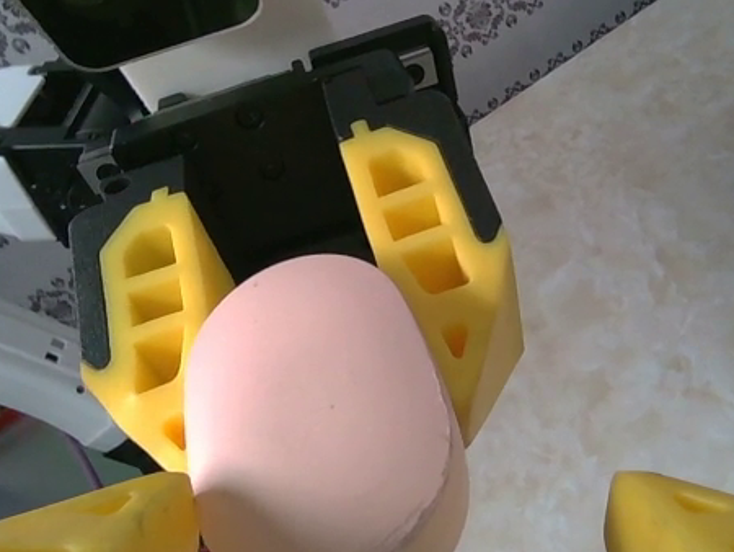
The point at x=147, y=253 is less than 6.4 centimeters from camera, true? no
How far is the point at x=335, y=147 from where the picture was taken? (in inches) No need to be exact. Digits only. 6
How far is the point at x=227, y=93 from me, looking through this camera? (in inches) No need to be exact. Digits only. 6
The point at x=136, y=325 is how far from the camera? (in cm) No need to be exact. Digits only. 12
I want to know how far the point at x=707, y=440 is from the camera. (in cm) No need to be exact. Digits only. 38
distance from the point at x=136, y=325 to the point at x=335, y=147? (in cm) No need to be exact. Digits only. 6
